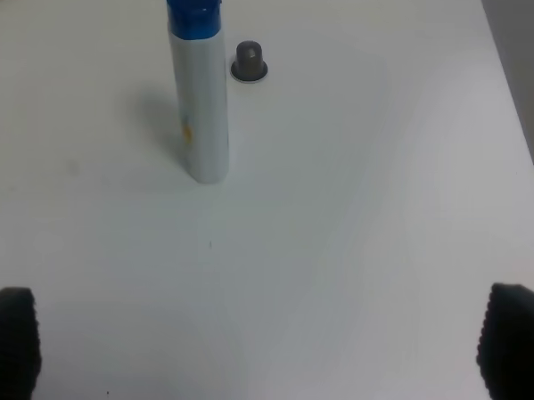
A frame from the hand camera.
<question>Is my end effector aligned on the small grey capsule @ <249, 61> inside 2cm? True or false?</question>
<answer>true</answer>
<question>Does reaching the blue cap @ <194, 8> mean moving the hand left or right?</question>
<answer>left</answer>
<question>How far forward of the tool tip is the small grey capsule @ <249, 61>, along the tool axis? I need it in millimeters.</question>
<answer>410mm</answer>
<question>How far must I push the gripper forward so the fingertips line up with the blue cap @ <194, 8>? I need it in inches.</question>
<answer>9.1in</answer>
